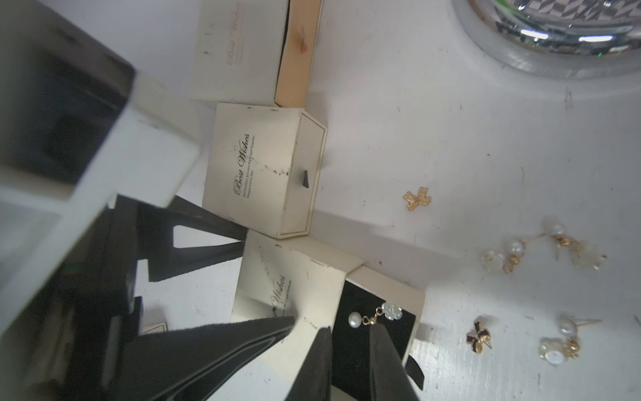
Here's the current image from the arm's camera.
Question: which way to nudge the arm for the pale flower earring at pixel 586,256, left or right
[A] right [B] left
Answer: [A] right

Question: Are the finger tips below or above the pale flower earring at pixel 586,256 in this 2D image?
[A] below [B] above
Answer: [A] below

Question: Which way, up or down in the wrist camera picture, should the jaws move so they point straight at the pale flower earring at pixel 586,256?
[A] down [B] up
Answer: [B] up

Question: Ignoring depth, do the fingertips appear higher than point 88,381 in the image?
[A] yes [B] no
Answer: [A] yes

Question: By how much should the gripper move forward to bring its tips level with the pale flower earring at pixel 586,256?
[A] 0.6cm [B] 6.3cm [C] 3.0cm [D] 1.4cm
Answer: [C] 3.0cm

